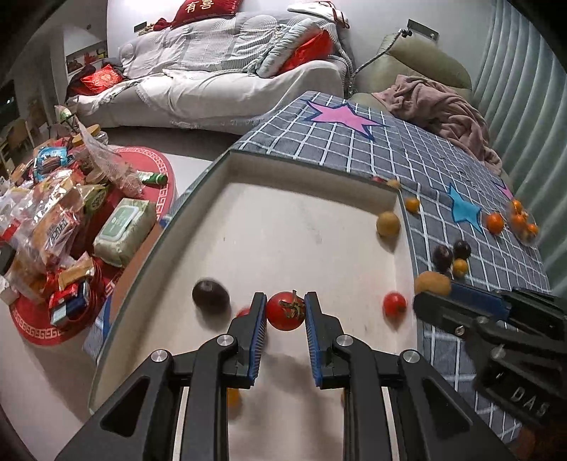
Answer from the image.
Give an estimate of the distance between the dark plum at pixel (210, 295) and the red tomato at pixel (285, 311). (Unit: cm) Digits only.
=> 6.1
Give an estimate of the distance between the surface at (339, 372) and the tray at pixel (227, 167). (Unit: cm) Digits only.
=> 23.8
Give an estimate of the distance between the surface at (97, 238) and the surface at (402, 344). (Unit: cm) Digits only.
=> 52.2
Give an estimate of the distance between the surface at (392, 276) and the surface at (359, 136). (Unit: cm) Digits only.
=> 31.0
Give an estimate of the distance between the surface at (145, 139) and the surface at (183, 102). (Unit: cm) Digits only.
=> 53.7
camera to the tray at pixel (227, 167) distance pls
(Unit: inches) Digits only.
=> 9.5
